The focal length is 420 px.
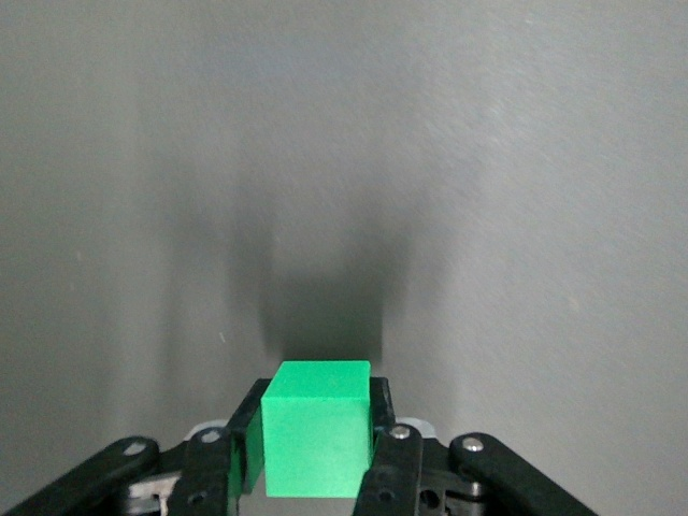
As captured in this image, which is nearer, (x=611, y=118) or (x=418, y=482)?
(x=418, y=482)

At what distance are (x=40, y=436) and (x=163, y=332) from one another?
0.080 meters

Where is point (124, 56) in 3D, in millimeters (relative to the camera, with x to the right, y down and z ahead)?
(-92, -85, 171)

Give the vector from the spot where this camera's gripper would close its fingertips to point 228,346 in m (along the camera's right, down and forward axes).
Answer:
(-0.041, -0.026, 0.017)

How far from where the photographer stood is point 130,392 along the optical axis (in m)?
0.187

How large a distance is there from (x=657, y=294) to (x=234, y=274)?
17.3 centimetres

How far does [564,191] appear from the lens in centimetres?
16.4

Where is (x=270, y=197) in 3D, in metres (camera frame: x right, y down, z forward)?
(-0.032, -0.027, 0.173)

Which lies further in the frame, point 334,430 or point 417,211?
point 417,211

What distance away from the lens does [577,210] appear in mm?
164

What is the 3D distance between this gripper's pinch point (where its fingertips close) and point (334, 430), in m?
0.036

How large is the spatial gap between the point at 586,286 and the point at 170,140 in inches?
7.15

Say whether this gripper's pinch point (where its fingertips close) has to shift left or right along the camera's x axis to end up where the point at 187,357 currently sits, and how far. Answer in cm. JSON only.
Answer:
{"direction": "left", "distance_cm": 6.0}

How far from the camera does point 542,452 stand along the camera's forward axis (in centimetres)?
17.6

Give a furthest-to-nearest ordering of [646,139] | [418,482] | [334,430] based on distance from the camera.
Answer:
[646,139] → [334,430] → [418,482]

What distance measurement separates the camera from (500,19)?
159 millimetres

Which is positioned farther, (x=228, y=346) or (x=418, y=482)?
(x=228, y=346)

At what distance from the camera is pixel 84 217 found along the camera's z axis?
180 millimetres

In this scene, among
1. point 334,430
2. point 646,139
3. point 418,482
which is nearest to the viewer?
point 418,482

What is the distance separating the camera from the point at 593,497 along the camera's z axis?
0.176 m

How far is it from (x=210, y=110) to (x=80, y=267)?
90mm

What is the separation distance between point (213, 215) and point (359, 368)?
0.287 feet

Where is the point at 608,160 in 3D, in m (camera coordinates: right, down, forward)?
(0.102, -0.040, 0.161)

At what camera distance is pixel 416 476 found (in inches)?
3.61

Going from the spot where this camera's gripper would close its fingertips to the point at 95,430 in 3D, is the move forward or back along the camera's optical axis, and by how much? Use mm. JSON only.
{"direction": "forward", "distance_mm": 26}

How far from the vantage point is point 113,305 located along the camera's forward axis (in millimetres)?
183

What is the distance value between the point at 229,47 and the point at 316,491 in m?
0.168
